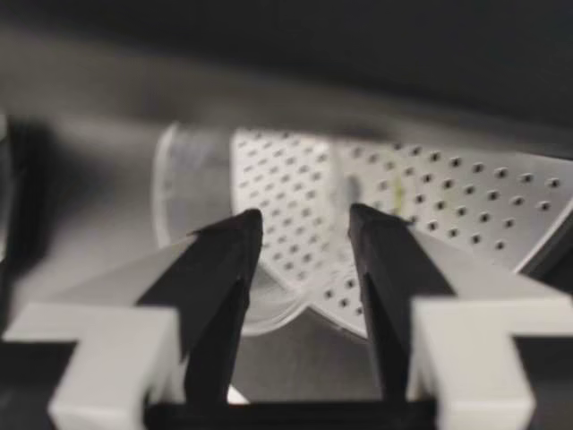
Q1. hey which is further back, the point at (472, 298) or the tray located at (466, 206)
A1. tray located at (466, 206)

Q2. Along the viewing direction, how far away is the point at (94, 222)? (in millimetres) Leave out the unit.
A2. 472

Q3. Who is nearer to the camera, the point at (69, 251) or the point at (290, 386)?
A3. point at (290, 386)

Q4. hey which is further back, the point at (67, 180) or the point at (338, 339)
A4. point at (67, 180)

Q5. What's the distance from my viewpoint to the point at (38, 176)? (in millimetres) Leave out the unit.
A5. 534

